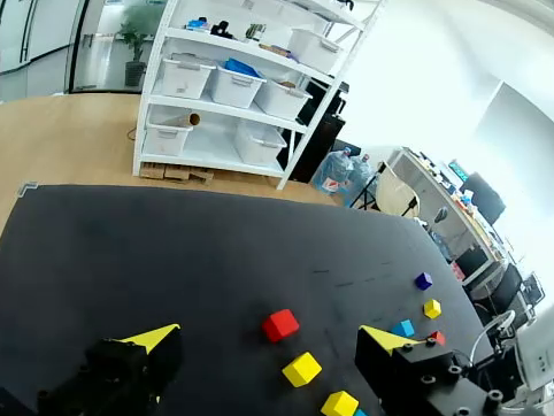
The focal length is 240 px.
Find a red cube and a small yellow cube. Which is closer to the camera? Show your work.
Red cube: at (282, 324), depth ≈ 28.1 cm
Small yellow cube: at (305, 368), depth ≈ 25.3 cm
Comparison: 25.3 < 28.1
Closer: small yellow cube
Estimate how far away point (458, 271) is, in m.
1.821
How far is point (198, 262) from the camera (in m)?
0.325
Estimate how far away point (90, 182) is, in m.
1.184
